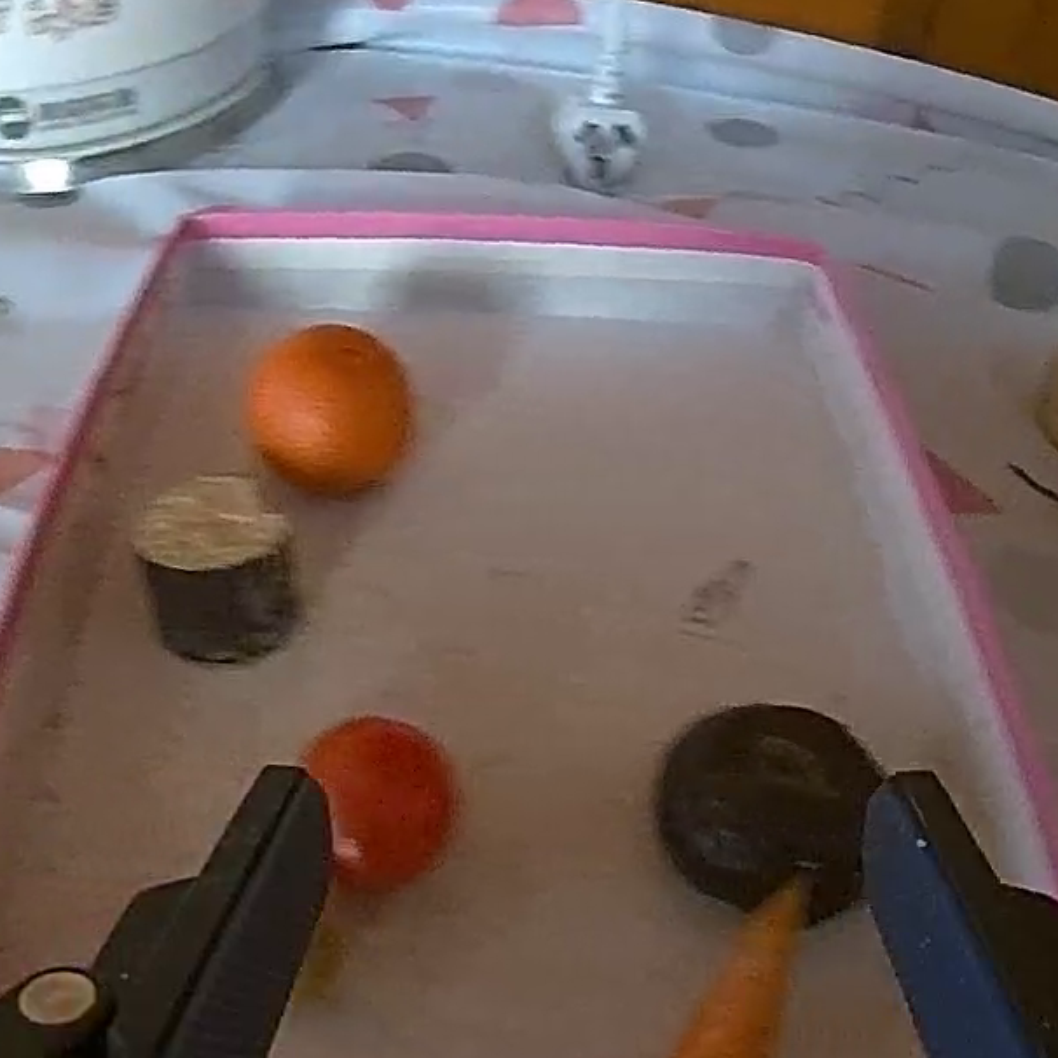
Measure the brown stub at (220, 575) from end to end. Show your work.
Real span ≈ 3.9 cm
Endpoints: (198, 479), (241, 663)
Apparent span = √((241 − 198)² + (663 − 479)²) = 189 px
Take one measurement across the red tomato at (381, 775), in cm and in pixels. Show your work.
Real span ≈ 3.0 cm
Endpoints: (365, 716), (411, 886)
Apparent span = √((411 − 365)² + (886 − 716)²) = 176 px
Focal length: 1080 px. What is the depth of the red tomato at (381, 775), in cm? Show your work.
Depth = focal length × real span ÷ apparent span = 1080 × 3.0 ÷ 176 = 18.4 cm
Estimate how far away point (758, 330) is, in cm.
31.0
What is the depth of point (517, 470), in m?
0.260
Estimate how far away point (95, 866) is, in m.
0.174
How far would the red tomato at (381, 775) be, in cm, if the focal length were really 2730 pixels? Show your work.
Depth = focal length × real span ÷ apparent span = 2730 × 3.0 ÷ 176 = 46.5 cm
